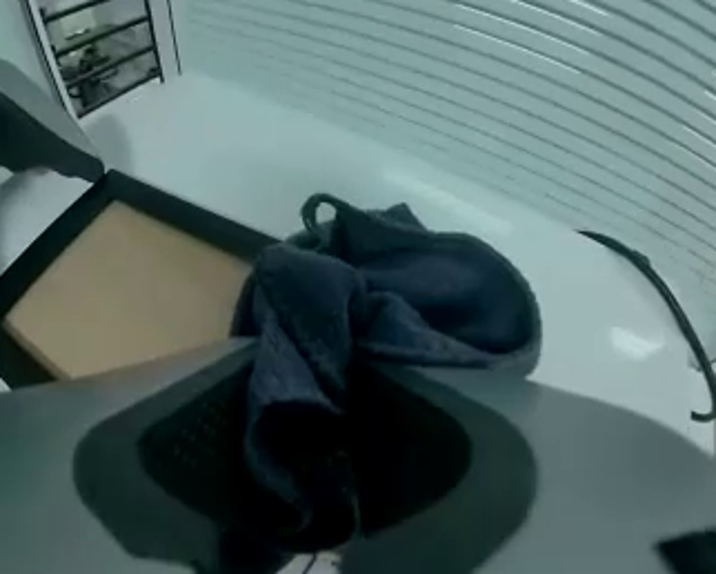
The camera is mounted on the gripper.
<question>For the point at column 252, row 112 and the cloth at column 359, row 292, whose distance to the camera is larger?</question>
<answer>the point at column 252, row 112</answer>
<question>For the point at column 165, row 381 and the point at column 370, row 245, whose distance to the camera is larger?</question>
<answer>the point at column 370, row 245</answer>
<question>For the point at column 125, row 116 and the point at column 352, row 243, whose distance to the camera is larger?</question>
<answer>the point at column 125, row 116</answer>
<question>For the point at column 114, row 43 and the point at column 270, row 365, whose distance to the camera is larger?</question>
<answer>the point at column 114, row 43</answer>
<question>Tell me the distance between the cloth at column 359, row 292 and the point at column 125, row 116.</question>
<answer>9.2 inches</answer>
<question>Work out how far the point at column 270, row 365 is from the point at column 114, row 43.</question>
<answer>92.1 inches</answer>
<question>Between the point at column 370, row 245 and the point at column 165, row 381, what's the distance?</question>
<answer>2.9 inches</answer>
